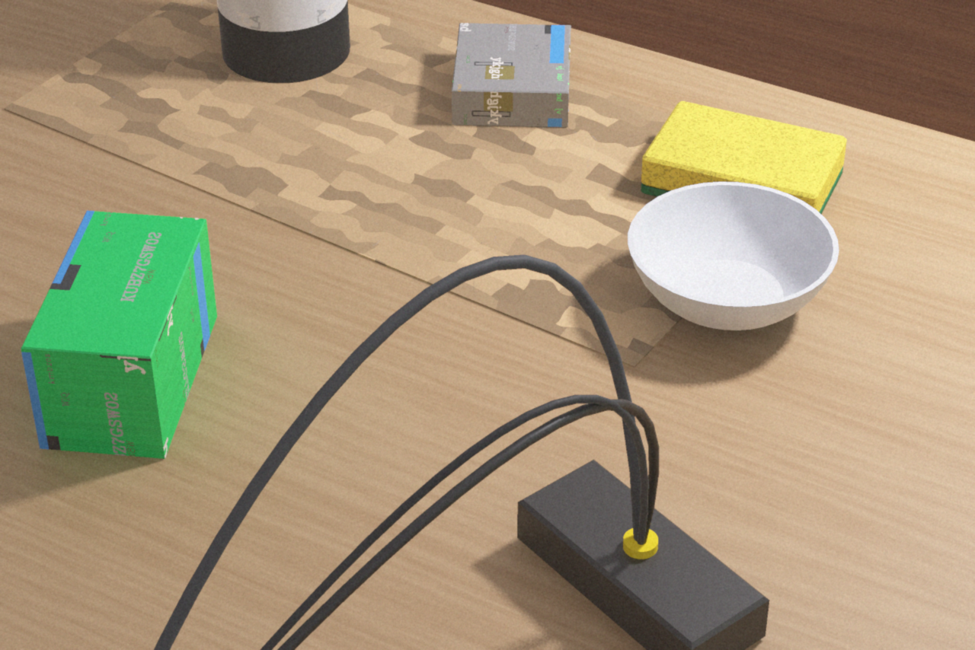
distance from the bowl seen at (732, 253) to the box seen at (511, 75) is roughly 0.21 metres
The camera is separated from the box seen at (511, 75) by 1.33 metres.
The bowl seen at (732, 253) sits 1.21 metres from the camera.
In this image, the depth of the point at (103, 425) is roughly 1.07 metres.
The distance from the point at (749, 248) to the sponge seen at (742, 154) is 0.07 metres.
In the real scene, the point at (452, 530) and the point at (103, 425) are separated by 0.19 metres, point to point.
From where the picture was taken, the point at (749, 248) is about 1.21 metres away.
